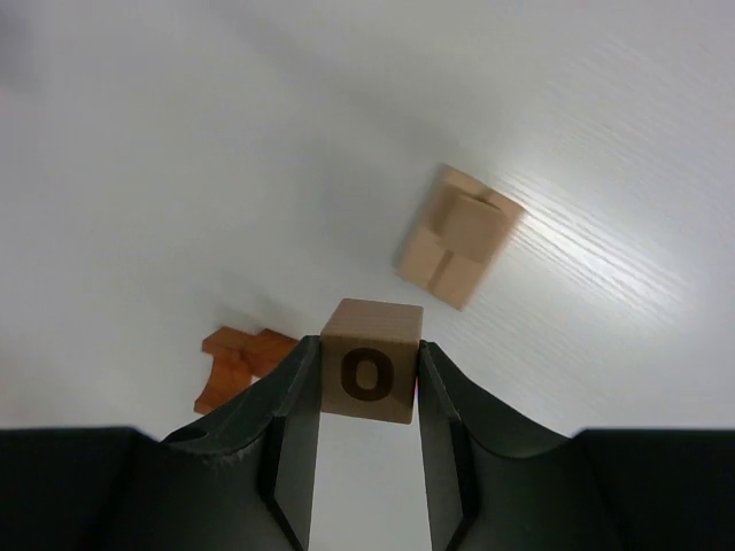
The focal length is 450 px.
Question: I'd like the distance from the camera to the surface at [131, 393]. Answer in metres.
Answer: Estimated at 0.373 metres.

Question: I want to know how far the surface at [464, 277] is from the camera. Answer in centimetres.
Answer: Somewhere near 28.1 centimetres.

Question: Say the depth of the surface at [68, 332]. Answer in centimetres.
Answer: Roughly 37.1 centimetres from the viewpoint.

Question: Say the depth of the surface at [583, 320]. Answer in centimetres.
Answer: 28.5 centimetres or so.

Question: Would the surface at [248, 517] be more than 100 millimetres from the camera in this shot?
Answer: No.

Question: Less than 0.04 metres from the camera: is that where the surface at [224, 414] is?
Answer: No.

